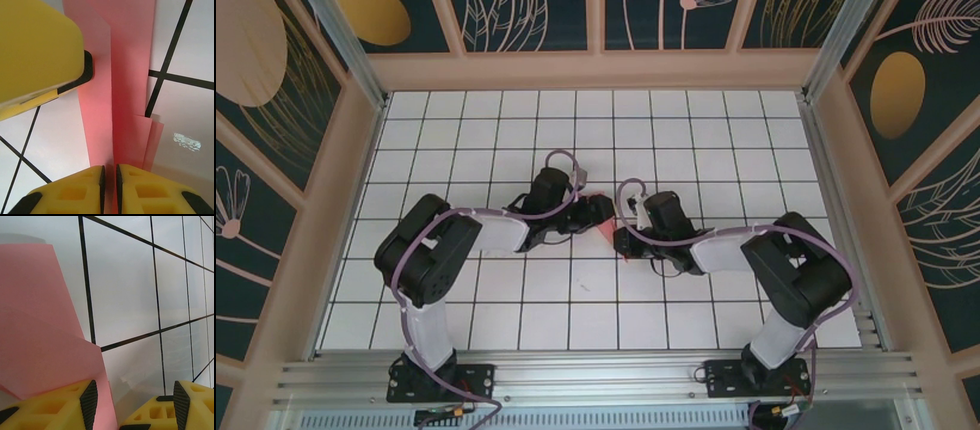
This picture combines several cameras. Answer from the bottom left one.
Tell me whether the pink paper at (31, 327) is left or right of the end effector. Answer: Left.
